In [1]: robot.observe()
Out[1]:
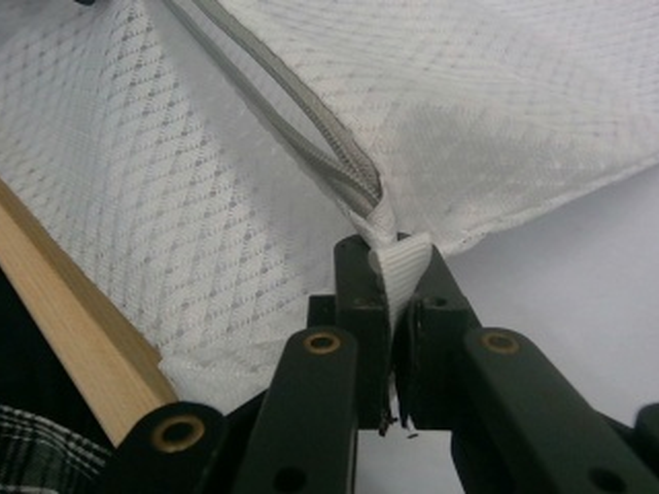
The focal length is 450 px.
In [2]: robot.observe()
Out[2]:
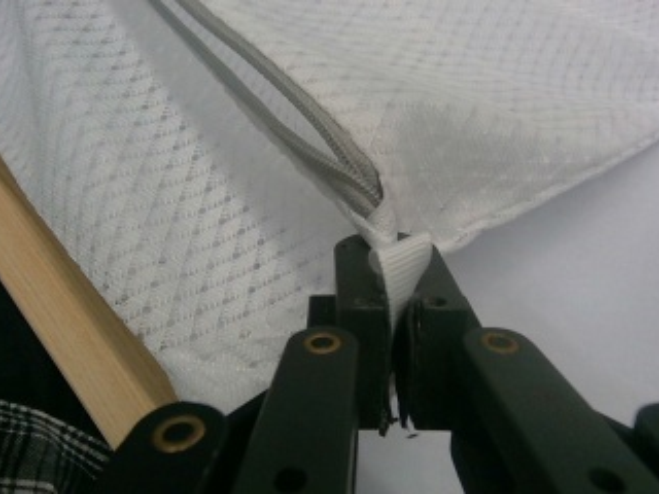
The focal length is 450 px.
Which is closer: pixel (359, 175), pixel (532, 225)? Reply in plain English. Pixel (359, 175) sits closer.
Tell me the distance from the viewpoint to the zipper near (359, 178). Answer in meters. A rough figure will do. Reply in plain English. Around 0.11 m.
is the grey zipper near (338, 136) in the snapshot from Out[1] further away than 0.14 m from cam no
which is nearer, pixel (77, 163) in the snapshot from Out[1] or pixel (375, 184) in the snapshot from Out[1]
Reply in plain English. It's pixel (375, 184) in the snapshot from Out[1].
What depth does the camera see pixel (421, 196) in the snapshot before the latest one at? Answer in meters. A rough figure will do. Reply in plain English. I'd estimate 0.15 m.
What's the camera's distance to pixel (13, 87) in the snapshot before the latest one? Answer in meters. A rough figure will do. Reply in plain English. Maybe 0.20 m.
